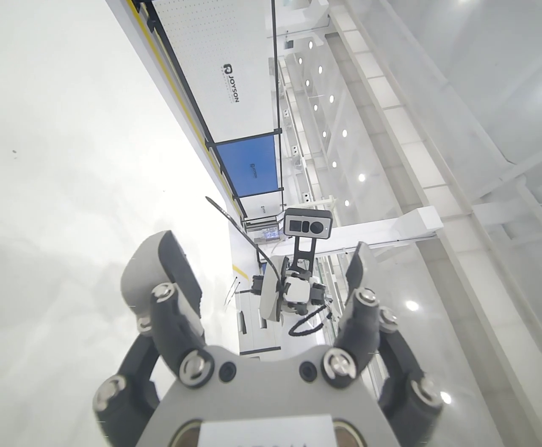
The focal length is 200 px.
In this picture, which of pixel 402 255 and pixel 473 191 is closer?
pixel 473 191

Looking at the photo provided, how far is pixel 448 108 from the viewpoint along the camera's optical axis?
10.120 ft

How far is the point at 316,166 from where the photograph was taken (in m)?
5.687

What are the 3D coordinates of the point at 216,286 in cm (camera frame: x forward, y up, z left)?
(55.4, -14.7, 15.0)

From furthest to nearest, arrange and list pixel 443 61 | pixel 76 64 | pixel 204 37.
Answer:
pixel 443 61
pixel 204 37
pixel 76 64

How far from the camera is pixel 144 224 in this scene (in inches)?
11.14

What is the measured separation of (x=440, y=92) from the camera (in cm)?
313.8

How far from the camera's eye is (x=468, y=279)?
291.9cm

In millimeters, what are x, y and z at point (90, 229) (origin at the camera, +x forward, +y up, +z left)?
(197, 7, 185)

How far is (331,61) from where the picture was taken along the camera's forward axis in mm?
5125

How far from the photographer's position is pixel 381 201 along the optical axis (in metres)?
4.348

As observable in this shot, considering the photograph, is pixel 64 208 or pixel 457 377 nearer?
pixel 64 208

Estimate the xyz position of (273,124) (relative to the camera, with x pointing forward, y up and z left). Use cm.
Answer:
(238.1, 140.1, -6.9)

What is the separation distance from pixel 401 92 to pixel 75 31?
536.1cm

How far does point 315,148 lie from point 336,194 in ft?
5.121

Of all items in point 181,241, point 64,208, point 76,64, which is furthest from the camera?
point 181,241

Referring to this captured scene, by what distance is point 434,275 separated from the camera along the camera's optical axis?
360.5 cm

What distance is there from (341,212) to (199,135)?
427.9cm

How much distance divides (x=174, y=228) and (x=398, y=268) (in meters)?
4.982

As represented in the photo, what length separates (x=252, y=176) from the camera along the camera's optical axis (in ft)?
10.362

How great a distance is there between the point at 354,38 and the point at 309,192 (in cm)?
357.5

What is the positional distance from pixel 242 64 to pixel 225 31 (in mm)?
265

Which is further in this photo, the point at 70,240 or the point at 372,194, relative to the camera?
the point at 372,194
